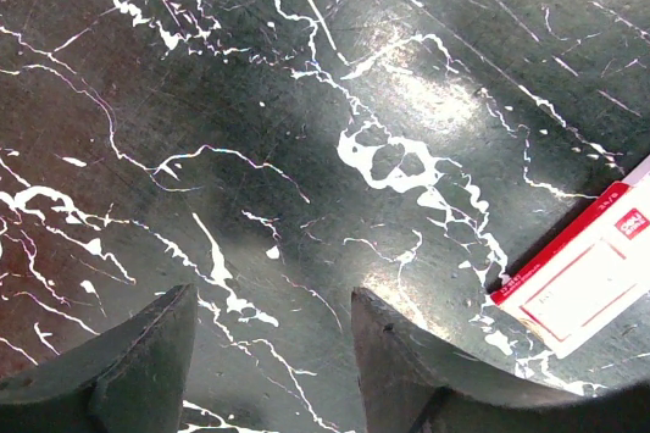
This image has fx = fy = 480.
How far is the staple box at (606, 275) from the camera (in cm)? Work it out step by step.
Real size ≈ 4.0 cm
Edge pixels: (564, 229), (631, 302)
Size in the image = √((631 - 564)² + (302 - 229)²) = 99 px
Distance = focal length · real size / size in the image = 480 · 4.0 / 99 = 19.4 cm
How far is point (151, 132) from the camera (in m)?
0.20
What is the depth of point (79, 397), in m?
0.07
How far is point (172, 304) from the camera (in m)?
0.12
